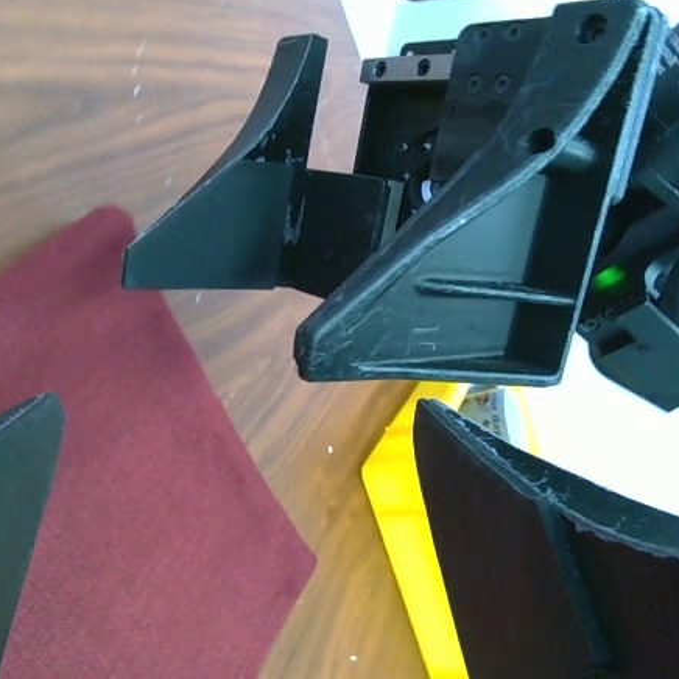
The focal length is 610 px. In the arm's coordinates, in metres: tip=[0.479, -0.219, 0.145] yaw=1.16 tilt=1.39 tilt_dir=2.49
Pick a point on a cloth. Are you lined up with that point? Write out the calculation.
Cloth: at (170, 569)
Spot straight below the gripper: (234, 410)
Error right in the picture ≈ 0.114 m (as if seen from straight overhead; perspective puts the point's pixel left of the landing spot)
Error up in the picture ≈ -0.032 m
Picture right, in the arm's axes = (cos(yaw), sin(yaw)) = (cos(1.16), sin(1.16)) = (0.399, 0.917)
Picture up, in the arm's axes = (-sin(yaw), cos(yaw)) = (-0.917, 0.399)
Move = error right × picture right + error up × picture up = 0.114 × (0.399, 0.917) + (-0.032) × (-0.917, 0.399) = (0.075, 0.092) m
Target = tip + move = (0.479, -0.219) + (0.075, 0.092) = (0.554, -0.127) m
Length of the move = √(0.075² + 0.092²) = 0.119 m
Lined up (within 0.02 m)? 0.119 ≥ 0.02, so no
